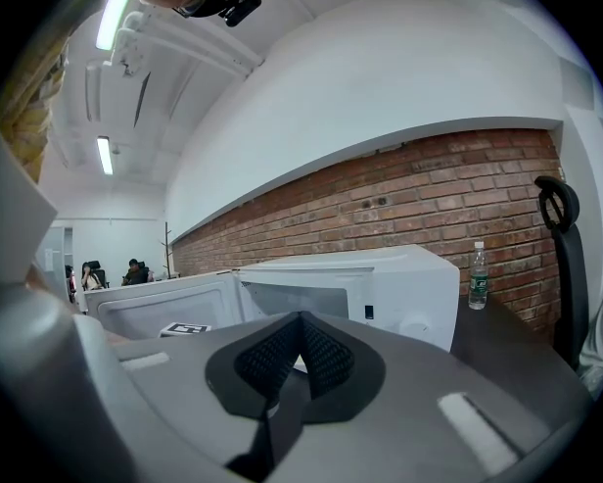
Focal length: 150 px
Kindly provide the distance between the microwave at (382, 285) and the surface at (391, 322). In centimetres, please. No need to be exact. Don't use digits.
Five centimetres.
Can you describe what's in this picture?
A fisheye view past a dark gripper shows a white microwave with its door open beside a clear plastic bottle, with a brick and white wall behind and people sitting in the background.
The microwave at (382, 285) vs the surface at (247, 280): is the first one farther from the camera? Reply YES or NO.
NO.
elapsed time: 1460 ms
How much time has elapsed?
1460 ms
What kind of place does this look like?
It looks like an indoor office or workspace with a partly brick wall.
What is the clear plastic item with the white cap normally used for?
Holding drinking water
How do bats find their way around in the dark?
Most bats use echolocation, making sounds and listening for the echoes.
